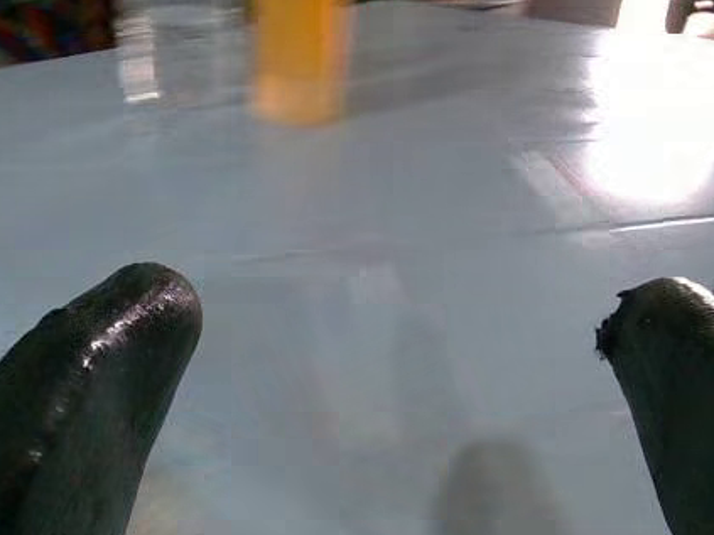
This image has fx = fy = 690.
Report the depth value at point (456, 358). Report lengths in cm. About 19.8 centimetres
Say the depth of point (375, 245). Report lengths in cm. About 26.0 centimetres
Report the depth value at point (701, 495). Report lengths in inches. About 3.1 inches
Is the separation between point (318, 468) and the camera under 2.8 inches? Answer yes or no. No
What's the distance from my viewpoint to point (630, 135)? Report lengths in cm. About 40.9 centimetres
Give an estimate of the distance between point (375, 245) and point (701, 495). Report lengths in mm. About 187 millimetres
